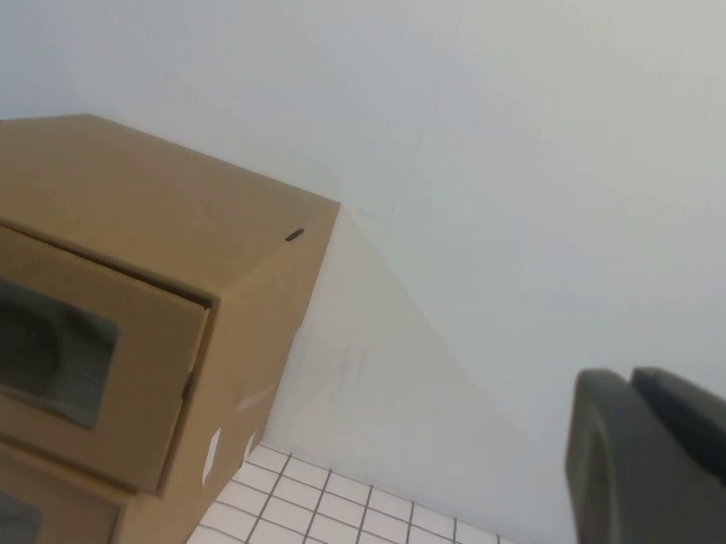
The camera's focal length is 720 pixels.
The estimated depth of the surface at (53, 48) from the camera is 74.1 centimeters.
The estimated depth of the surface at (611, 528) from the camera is 6.4 centimeters.
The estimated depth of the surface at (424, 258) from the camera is 72.9 centimeters.
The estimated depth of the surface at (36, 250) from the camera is 41.6 centimeters.
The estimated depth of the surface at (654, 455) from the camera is 8.2 centimeters.
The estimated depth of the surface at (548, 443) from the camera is 75.6 centimeters.
